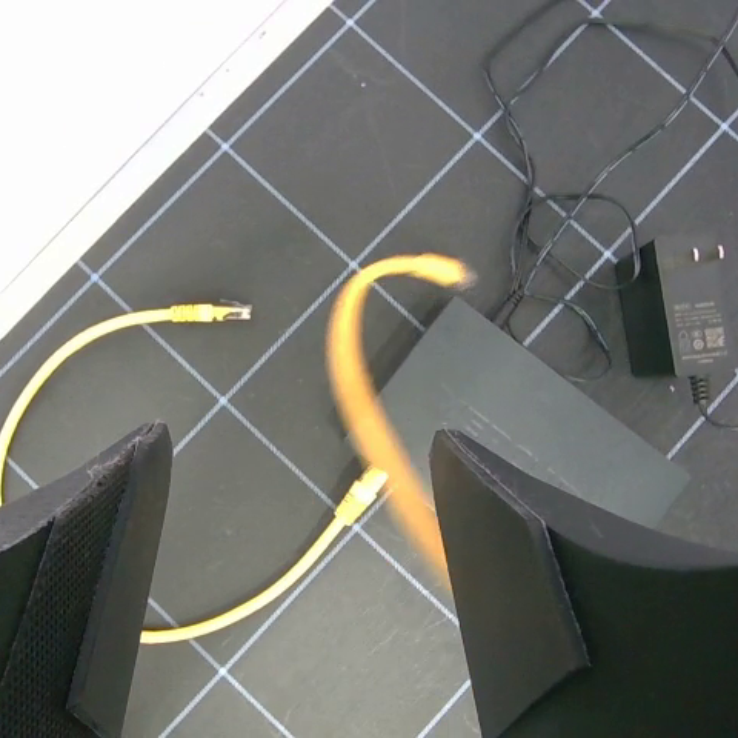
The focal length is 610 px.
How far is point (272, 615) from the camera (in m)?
0.333
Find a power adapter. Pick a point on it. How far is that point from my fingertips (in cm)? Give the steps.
Where the fingertips would meet: pixel (300, 446), depth ≈ 14.9 cm
Power adapter: pixel (678, 337), depth ≈ 30.5 cm
Ahead = object depth - fingertip depth = 30.5 - 14.9 = 15.6 cm
Right of the fingertips ≈ 18.9 cm
Down from the fingertips ≈ -3.6 cm
Straight-line distance = √(ahead² + right² + down²) = √(15.6² + 18.9² + (-3.6)²) = 24.8 cm
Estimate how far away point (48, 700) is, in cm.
8.1
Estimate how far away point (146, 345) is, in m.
0.345
